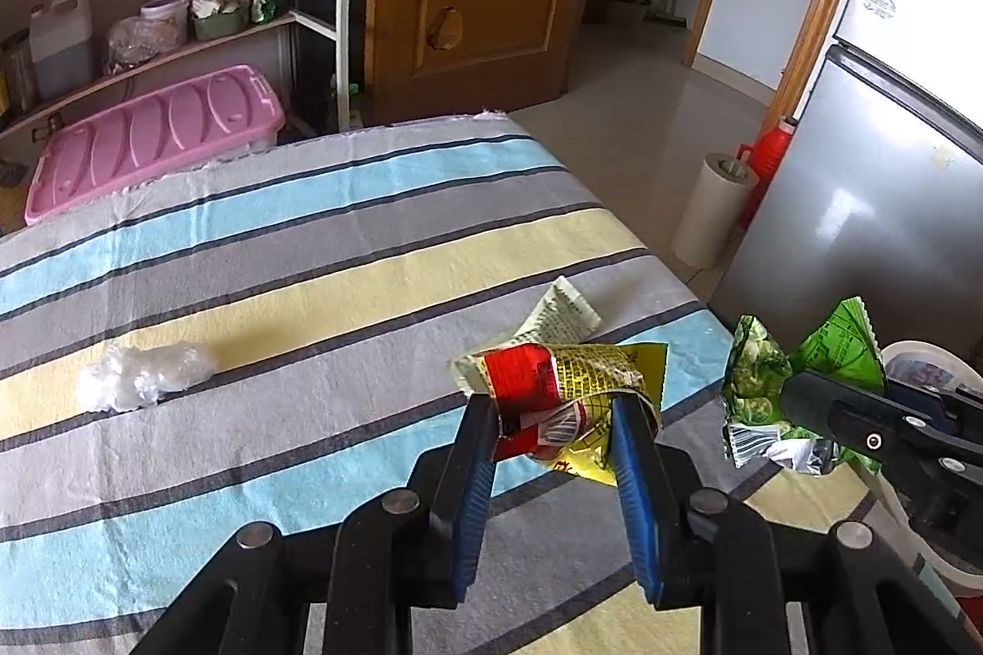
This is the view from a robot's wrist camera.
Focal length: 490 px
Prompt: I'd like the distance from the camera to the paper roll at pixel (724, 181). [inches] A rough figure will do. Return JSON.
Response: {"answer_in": 39}

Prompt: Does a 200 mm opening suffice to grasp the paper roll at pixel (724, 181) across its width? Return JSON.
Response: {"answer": true}

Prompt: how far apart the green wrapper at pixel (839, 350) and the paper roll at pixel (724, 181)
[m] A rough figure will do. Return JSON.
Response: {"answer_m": 0.91}

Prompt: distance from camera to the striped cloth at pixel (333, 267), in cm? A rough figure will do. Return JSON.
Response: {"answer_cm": 25}

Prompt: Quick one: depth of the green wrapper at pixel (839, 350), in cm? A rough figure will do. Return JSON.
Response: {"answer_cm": 15}

